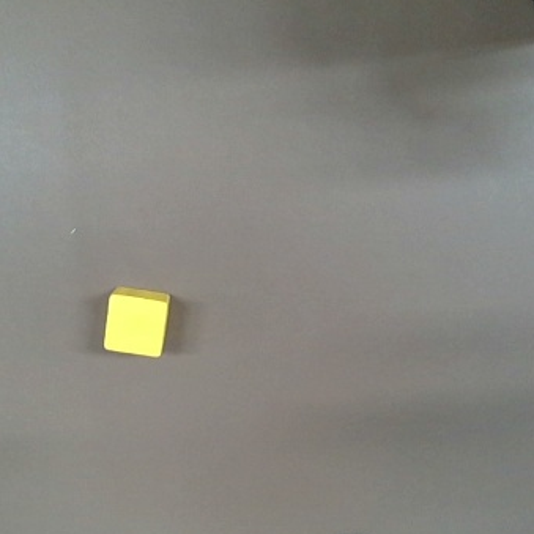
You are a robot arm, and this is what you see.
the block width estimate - 0.050 m
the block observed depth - 0.523 m
